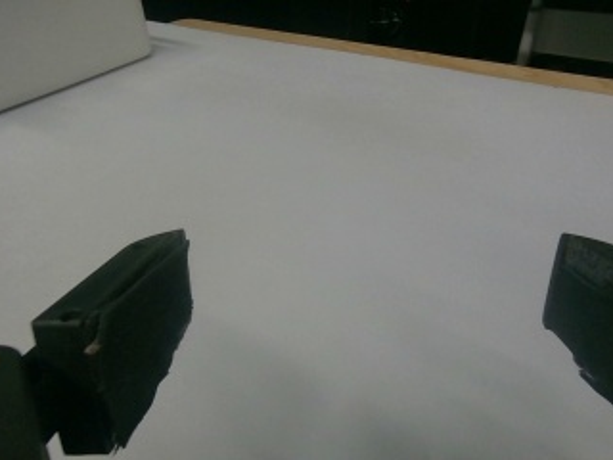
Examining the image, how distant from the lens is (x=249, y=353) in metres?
0.18

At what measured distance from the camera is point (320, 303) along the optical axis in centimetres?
19.8

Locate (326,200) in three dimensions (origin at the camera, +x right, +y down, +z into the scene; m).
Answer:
(0.013, -0.018, 0.258)

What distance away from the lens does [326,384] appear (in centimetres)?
16.7

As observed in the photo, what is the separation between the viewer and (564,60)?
4.776ft

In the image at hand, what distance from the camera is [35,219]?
265 millimetres

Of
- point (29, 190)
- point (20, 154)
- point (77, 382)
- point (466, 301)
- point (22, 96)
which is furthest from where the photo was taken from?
point (22, 96)

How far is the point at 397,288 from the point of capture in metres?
0.20

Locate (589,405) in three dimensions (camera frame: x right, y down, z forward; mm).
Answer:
(106, 66, 151)

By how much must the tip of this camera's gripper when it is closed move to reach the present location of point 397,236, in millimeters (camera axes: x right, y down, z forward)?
(37, -3, 117)

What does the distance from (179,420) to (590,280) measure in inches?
5.80

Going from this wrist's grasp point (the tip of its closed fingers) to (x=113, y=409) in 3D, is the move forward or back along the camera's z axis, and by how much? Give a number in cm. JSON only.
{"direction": "back", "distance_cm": 4.7}

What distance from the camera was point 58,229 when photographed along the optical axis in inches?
10.12

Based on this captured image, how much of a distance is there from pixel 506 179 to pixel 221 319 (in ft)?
0.64

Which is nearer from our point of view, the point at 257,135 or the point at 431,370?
the point at 431,370

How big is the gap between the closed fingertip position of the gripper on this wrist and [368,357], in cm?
7.9

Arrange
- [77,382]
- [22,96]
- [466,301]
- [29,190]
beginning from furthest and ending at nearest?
1. [22,96]
2. [29,190]
3. [466,301]
4. [77,382]

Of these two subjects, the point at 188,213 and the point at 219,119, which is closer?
the point at 188,213

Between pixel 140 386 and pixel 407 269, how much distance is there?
0.523ft

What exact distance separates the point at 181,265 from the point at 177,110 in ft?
1.07

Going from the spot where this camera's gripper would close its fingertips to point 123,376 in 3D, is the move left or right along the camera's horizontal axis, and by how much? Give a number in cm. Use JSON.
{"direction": "left", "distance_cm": 4.3}

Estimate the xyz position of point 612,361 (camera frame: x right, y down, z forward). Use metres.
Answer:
(0.054, 0.023, 0.071)

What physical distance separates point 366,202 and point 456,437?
142 millimetres

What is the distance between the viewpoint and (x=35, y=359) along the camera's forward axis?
0.205 ft

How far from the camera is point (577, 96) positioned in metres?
0.34

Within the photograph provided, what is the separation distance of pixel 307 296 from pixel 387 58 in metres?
0.34
